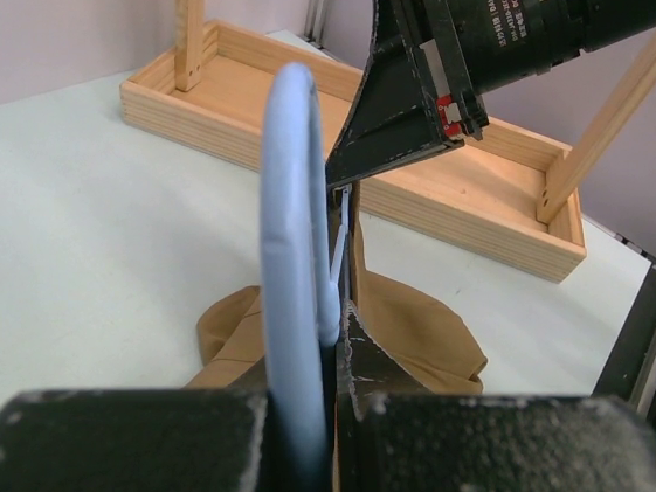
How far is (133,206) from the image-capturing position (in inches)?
19.30

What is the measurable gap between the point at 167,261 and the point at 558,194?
1.576 ft

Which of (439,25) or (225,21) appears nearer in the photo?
(439,25)

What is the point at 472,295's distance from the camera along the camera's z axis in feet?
1.659

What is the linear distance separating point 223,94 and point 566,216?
49.0cm

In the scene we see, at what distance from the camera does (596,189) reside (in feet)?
2.252

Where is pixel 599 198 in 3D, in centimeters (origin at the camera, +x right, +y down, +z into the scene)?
(41.5, -7.3, 68.9)

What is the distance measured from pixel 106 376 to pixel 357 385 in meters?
0.349

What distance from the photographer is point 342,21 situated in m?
0.852

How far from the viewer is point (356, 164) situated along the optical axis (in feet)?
0.927

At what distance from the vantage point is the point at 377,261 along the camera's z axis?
50.9 cm

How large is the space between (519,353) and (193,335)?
32.4 centimetres

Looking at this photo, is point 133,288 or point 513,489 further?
point 133,288

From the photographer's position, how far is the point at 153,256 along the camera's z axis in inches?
17.83

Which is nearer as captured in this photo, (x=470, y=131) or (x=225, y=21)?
(x=470, y=131)

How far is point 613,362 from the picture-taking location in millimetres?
482

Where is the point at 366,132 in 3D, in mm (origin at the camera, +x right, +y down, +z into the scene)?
(23, -68, 276)

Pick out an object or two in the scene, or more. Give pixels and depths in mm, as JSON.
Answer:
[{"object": "skirt", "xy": [423, 330], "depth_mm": 407}]
